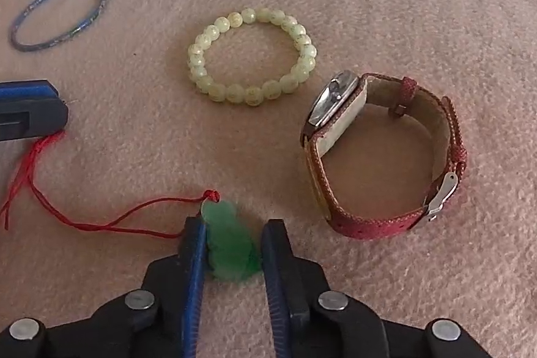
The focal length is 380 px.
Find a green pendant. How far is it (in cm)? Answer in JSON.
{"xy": [228, 243], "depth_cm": 11.8}
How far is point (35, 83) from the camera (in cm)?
16.3
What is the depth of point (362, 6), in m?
0.182
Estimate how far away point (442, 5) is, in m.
0.176
